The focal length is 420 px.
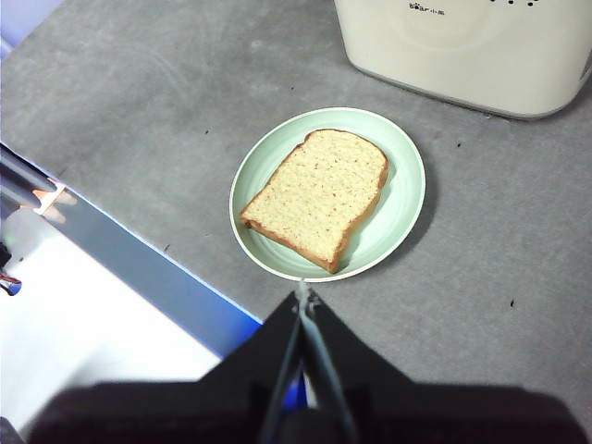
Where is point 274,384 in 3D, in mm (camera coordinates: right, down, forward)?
(-6, 31, 79)

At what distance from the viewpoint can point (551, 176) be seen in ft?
1.261

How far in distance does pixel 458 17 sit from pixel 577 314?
25.6 centimetres

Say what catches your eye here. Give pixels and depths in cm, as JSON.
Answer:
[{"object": "plate", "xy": [404, 213], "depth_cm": 40.0}, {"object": "toaster", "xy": [467, 47], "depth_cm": 36.0}, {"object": "bread", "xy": [319, 194], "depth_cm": 41.2}]

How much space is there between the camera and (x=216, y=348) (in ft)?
1.320

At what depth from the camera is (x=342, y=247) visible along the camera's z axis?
0.384m

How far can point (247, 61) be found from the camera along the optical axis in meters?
0.565

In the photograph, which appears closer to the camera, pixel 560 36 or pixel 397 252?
pixel 560 36

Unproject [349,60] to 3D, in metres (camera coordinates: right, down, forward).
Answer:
(0.053, -0.188, 0.490)

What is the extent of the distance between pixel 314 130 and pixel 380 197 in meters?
0.106

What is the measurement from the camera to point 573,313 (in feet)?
1.089

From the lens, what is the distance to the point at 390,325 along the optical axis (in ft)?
1.203

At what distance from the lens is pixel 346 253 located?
0.402 metres

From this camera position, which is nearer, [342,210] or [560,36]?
[560,36]

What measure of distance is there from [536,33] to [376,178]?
172 mm

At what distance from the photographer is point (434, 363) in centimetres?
34.4

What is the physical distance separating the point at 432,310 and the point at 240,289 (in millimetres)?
186

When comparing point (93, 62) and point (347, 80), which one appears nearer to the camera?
point (347, 80)
